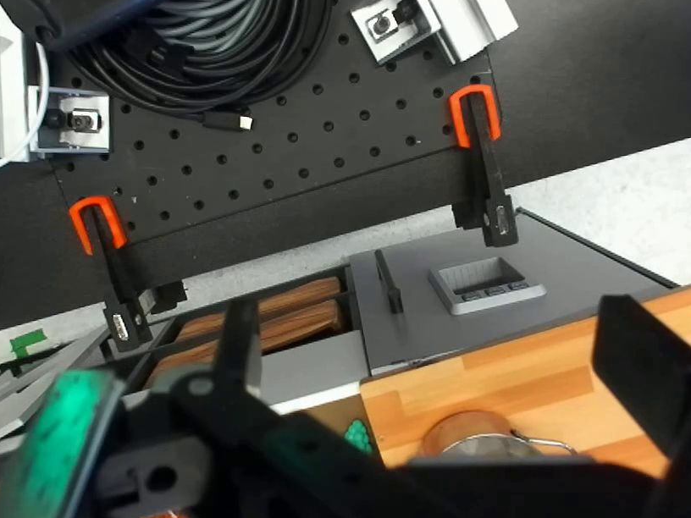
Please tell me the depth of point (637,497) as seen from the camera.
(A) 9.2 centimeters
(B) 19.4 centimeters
(A)

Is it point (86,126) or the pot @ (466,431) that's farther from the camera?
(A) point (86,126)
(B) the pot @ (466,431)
(B)

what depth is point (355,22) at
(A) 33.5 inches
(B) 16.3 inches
(B)

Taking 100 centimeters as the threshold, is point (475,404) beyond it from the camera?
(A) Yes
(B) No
(B)

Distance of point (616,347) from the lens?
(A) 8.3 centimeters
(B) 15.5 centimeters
(B)

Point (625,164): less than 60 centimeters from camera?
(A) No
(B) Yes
(A)

